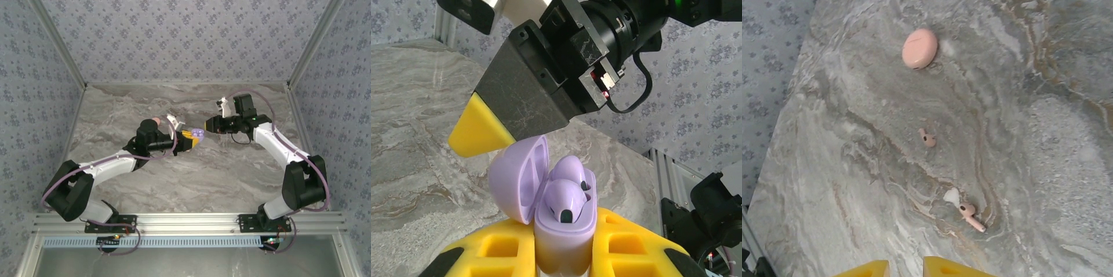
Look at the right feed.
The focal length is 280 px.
- Wrist image vertical direction from the tool axis for the round pink case at 920,48: Up
- the round pink case at 920,48 lateral offset from the gripper axis: 2.1 cm right
- fingers to the round pink case at 920,48 forward along the approach axis: 29.8 cm
